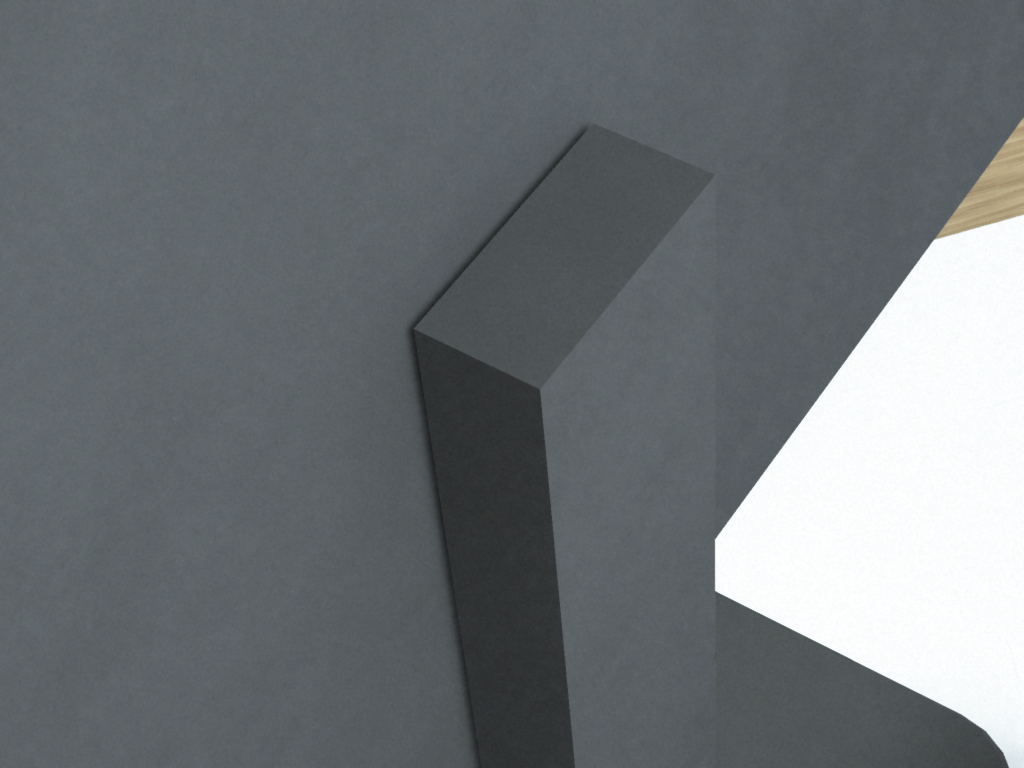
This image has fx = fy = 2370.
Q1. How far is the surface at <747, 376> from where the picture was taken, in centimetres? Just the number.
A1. 55.2

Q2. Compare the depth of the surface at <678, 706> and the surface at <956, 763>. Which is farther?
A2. surface at <956, 763>

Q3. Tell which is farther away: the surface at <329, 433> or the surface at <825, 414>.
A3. surface at <825, 414>

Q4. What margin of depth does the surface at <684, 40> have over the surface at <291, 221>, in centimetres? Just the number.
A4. 9.5

